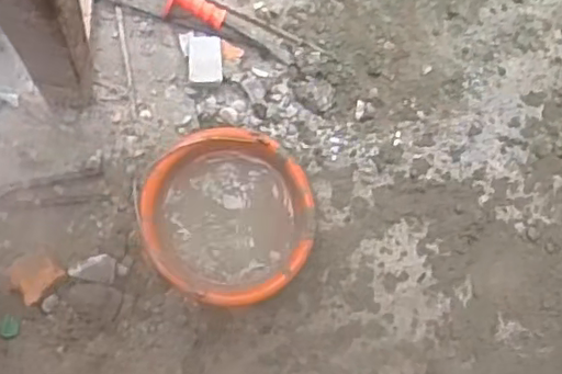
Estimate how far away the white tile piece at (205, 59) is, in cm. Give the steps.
Edges: (205, 35), (205, 83)
True size ≈ 8.0 cm
Size in the image = 83 - 35 = 48 px
Focal length ≈ 660 px
Depth = focal length × true size / size in the image = 660 × 8.0 / 48 = 110.0 cm
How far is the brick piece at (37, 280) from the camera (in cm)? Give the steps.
Edges: (17, 291), (53, 257)
True size ≈ 8.0 cm
Size in the image = √((53 - 17)² + (291 - 257)²) = 50 px
Depth = focal length × true size / size in the image = 660 × 8.0 / 50 = 105.6 cm
